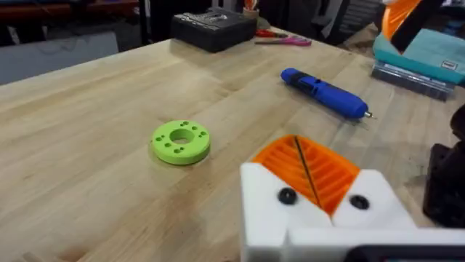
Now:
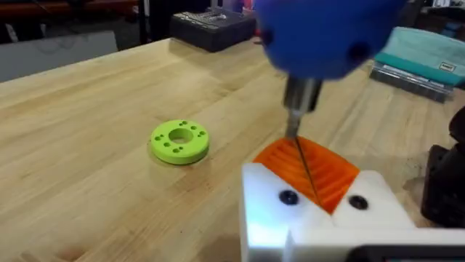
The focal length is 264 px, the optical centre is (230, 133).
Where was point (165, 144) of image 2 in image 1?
[166, 144]
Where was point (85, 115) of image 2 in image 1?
[86, 116]
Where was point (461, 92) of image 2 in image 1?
[463, 90]
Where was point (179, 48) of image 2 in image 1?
[179, 49]
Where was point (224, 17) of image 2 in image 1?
[225, 17]
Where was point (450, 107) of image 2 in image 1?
[452, 105]
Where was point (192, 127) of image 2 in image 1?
[193, 128]
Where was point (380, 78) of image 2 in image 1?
[381, 77]
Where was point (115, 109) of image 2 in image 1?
[116, 110]
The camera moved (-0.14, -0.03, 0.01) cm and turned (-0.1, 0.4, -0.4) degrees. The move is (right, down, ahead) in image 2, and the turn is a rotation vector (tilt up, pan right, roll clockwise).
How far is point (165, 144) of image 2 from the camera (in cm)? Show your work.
Match in image 1: (166, 144)
Lens distortion: small
Without the rotation = (166, 144) rotated by (0.1, -0.4, 0.4) degrees = (164, 143)
Shift in x = 164 - 165 = -1 px, too small to triangulate
Depth by eye ≈ 38.8 cm
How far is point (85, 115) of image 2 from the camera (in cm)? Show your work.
Match in image 1: (86, 116)
Lens distortion: small
Without the rotation = (86, 116) rotated by (0.1, -0.4, 0.4) degrees = (84, 114)
Shift in x = 84 - 85 = -1 px, too small to triangulate
Depth by eye ≈ 44.6 cm
